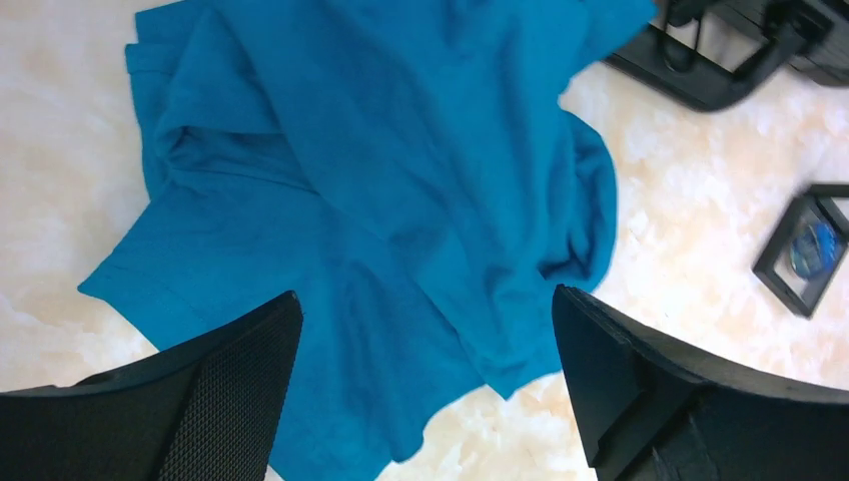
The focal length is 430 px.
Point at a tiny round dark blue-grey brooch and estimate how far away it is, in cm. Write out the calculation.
Position in the image: (815, 241)
Opposite edges: (813, 222), (813, 277)
Size in pixels = 277 - 222 = 55 px
Real size ≈ 4.0 cm
Distance from the camera = focal length * real size / size in pixels = 430 * 4.0 / 55 = 31.3 cm
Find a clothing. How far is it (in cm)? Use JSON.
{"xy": [378, 177], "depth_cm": 19.0}
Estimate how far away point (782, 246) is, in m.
0.312
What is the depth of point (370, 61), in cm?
17.0
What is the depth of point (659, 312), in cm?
29.1
